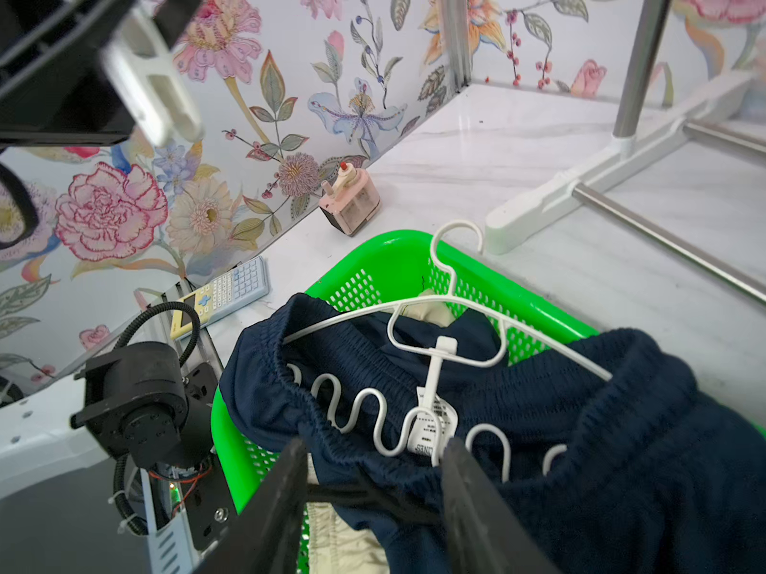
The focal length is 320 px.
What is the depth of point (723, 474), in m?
0.14
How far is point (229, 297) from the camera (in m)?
0.50
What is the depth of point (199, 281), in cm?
62.1
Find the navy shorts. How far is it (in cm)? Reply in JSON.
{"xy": [619, 436], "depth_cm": 15.1}
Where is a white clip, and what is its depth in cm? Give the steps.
Pixel: (156, 100)
Edge pixels: (121, 97), (176, 68)
Span in pixels = sqrt((176 - 121)^2 + (97 - 68)^2) = 62 px
Actual span: about 2.2 cm
Depth = focal length * actual span / span in pixels = 320 * 2.2 / 62 = 11.4 cm
